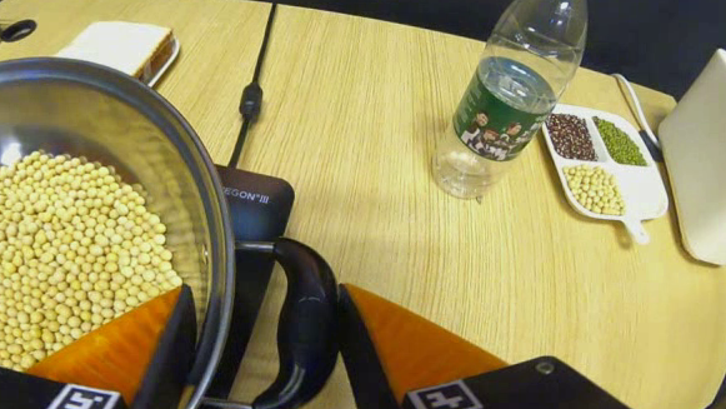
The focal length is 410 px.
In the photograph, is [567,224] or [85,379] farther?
[567,224]

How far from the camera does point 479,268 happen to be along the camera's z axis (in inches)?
11.89

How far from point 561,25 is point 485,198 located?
186 millimetres

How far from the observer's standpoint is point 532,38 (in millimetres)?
192

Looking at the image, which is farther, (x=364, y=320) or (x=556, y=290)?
(x=556, y=290)

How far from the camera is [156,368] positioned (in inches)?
3.56

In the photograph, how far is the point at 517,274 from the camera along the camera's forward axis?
30.5 centimetres

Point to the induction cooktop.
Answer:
(243,213)

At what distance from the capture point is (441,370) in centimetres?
10.0

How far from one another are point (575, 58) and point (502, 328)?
0.209 m

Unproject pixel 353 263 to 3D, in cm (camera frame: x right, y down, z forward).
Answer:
(-0.6, 4.7, 28.3)

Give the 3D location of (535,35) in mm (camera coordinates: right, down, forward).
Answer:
(102, -96, 190)

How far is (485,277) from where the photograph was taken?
0.298 metres

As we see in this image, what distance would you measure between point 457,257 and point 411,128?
0.142 m

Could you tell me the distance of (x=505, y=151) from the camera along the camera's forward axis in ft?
0.868

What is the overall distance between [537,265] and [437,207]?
0.106 meters

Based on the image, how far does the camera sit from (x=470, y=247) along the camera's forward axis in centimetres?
31.1

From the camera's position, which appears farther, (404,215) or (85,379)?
(404,215)
